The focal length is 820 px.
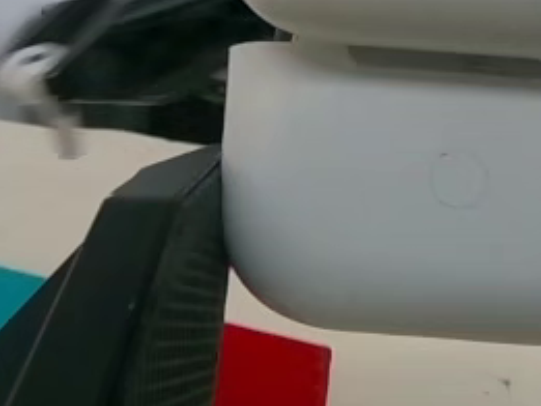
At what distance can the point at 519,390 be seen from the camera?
312 millimetres

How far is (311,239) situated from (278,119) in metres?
0.01

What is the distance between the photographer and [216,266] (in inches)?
3.51

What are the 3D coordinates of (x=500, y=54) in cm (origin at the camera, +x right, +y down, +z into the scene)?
(2.3, -1.5, 7.9)

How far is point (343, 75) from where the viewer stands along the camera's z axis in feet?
0.27

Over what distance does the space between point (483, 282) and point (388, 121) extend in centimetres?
1.9

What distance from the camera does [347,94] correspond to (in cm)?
8.3

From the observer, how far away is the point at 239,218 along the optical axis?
8.9 cm

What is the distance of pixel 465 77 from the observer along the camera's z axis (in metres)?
0.08

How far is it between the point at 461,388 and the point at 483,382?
1.2cm

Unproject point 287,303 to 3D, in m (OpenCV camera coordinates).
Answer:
(0.002, 0.011, 0.090)

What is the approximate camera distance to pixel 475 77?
8.2 cm

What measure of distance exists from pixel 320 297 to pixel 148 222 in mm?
21

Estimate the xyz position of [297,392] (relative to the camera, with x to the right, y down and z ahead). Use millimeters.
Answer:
(10, 63, 283)

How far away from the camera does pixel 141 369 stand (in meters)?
0.07

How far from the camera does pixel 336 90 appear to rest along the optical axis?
0.08m
